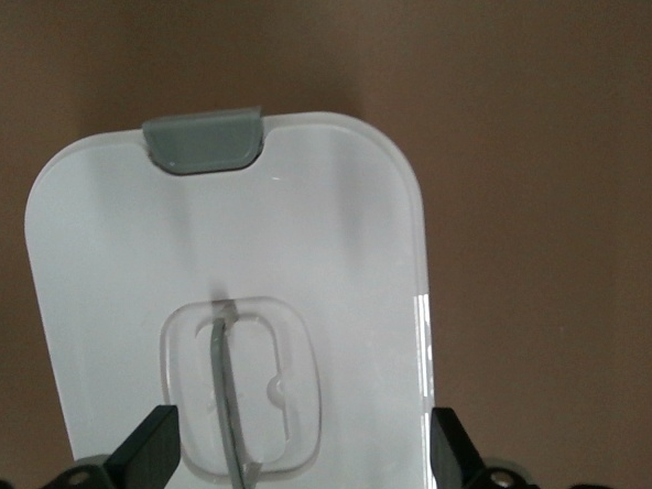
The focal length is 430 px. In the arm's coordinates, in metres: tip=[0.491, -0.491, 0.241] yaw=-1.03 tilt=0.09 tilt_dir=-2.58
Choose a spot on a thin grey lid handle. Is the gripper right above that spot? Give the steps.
Thin grey lid handle: pixel (243, 470)
Spot straight below the gripper: (314, 342)
Gap right in the picture ≈ -0.049 m
Gap up in the picture ≈ -0.087 m
Picture right, in the arm's axes = (cos(yaw), sin(yaw)) = (cos(-1.03), sin(-1.03)) = (0.515, -0.857)
Picture up, in the arm's axes = (-sin(yaw), cos(yaw)) = (0.857, 0.515)
Move = gap right * picture right + gap up * picture up = -0.049 * (0.515, -0.857) + (-0.087) * (0.857, 0.515) = (-0.100, -0.003) m
Target = tip + move = (0.491, -0.491) + (-0.100, -0.003) = (0.391, -0.494) m
Length of the move = sqrt((-0.100)^2 + (-0.003)^2) = 0.100 m
Lined up (within 0.02 m)? 0.100 >= 0.02, so no
